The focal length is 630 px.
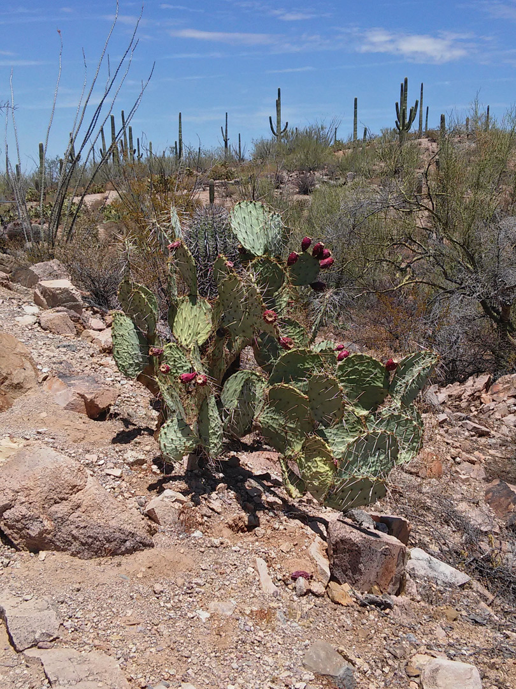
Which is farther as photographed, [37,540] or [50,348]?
[50,348]

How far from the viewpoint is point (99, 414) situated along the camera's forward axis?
16.8ft

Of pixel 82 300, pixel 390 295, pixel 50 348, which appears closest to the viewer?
pixel 50 348

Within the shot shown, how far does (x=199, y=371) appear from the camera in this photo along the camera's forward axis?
14.0ft

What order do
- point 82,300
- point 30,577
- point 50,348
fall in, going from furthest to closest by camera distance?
point 82,300, point 50,348, point 30,577

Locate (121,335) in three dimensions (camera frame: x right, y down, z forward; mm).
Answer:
(-1031, -70, 4727)

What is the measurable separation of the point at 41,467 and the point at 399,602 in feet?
7.47

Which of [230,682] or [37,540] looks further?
[37,540]

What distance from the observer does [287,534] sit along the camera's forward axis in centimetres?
411

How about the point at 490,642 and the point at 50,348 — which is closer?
the point at 490,642

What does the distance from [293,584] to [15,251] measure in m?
9.35

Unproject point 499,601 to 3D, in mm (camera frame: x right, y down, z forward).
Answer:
(1582, 1682, 4109)

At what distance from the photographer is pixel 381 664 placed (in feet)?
10.6

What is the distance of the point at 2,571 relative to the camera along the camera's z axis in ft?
10.6

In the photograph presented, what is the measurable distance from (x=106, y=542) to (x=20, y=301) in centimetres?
489

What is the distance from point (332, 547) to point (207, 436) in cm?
107

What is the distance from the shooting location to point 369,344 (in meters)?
8.52

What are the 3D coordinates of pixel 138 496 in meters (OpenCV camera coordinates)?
(-0.78, 0.98, 4.07)

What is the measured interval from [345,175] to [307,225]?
854cm

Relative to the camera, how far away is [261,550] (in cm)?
389

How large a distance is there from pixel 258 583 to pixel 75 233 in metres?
8.50

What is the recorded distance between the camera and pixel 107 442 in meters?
4.59

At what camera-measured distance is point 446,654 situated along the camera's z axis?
338 centimetres
